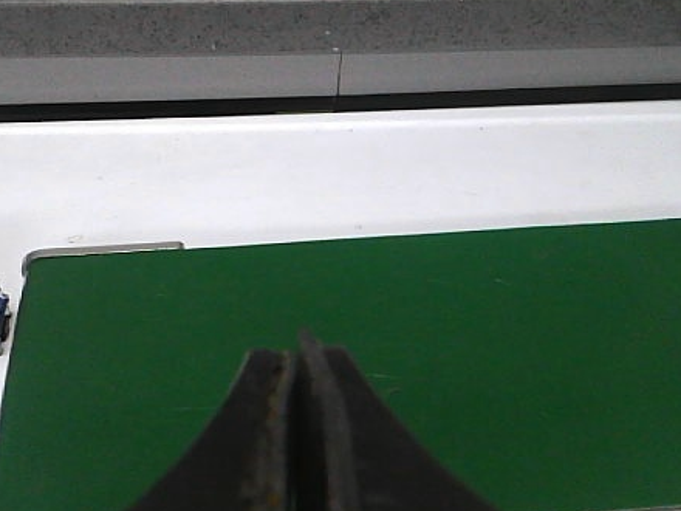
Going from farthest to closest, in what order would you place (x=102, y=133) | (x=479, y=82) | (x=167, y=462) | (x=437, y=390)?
(x=479, y=82), (x=102, y=133), (x=437, y=390), (x=167, y=462)

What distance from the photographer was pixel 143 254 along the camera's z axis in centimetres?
37.6

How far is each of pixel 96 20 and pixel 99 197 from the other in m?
0.12

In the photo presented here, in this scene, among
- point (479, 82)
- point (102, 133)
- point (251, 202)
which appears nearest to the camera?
point (251, 202)

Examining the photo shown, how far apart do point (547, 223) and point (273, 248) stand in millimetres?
207

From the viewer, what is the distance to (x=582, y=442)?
0.33 meters

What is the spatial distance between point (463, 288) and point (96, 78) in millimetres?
309

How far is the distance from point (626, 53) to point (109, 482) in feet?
1.51

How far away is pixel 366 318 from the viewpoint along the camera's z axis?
1.190 feet

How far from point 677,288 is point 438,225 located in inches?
6.07

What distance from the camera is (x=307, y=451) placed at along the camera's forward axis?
11.2cm

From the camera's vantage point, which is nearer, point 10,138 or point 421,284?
point 421,284

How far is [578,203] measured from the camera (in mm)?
518

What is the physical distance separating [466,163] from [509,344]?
0.683 ft

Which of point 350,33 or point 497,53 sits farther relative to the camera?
point 497,53

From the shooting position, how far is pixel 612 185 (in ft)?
1.75

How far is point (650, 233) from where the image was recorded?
0.41 meters

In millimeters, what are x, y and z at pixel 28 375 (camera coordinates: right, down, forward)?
(-137, 53, 330)

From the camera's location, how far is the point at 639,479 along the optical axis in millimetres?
321

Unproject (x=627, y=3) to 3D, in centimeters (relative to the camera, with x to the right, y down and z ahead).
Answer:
(19.2, -16.9, 51.9)

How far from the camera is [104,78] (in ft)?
1.72

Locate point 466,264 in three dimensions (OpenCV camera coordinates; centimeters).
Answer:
(6.3, 0.4, 38.8)

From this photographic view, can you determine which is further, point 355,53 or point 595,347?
point 355,53
